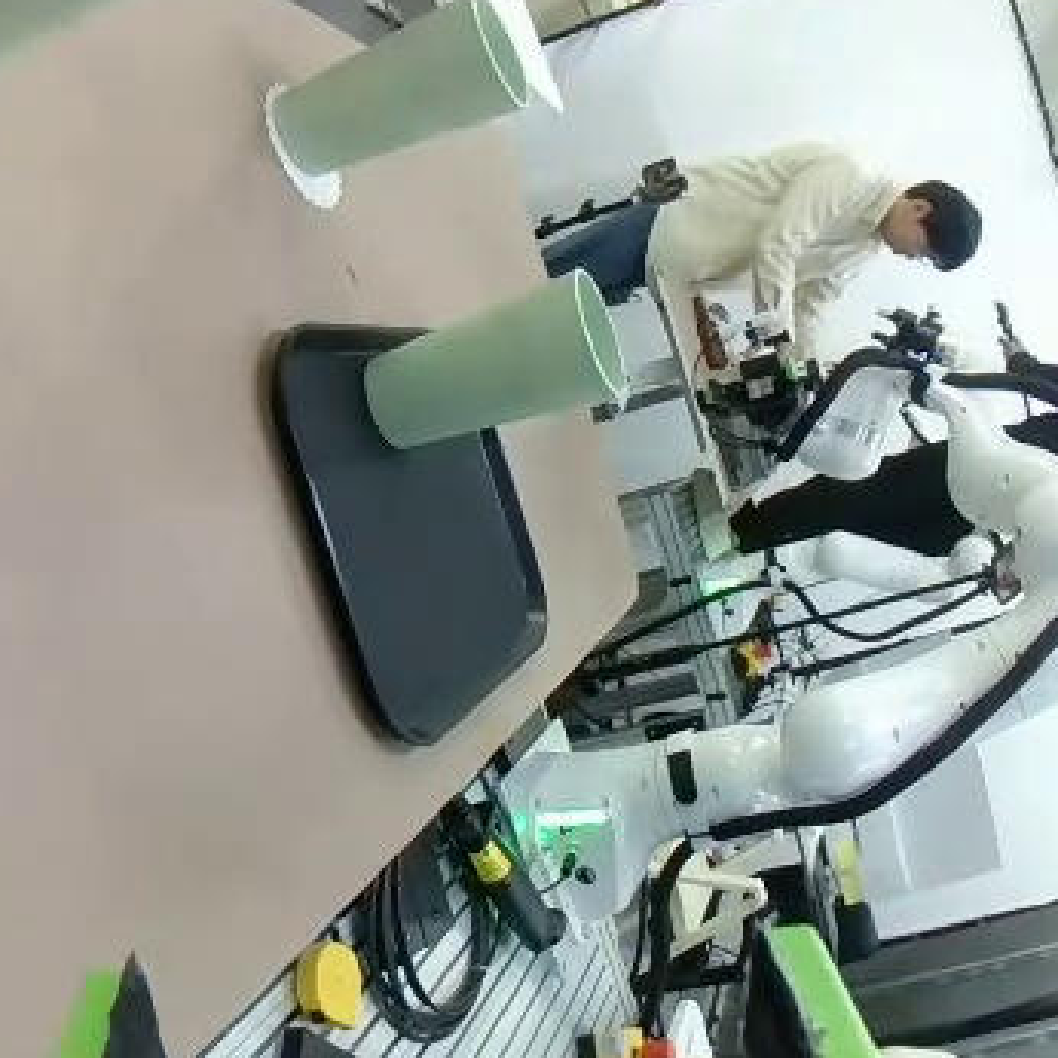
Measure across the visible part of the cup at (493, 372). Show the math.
Actual size ≈ 7.1 cm
Endpoints: (480, 312), (504, 423)
Apparent size = √((504 − 480)² + (423 − 312)²) = 114 px
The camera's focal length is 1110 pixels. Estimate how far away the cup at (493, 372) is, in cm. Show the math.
Distance from the camera = focal length × actual size ÷ apparent size = 1110 × 7.1 ÷ 114 = 69.1 cm
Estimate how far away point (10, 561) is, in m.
0.398
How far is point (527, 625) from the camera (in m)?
0.928
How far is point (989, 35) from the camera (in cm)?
323.0
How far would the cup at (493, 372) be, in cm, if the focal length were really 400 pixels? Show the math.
Distance from the camera = focal length × actual size ÷ apparent size = 400 × 7.1 ÷ 114 = 24.9 cm
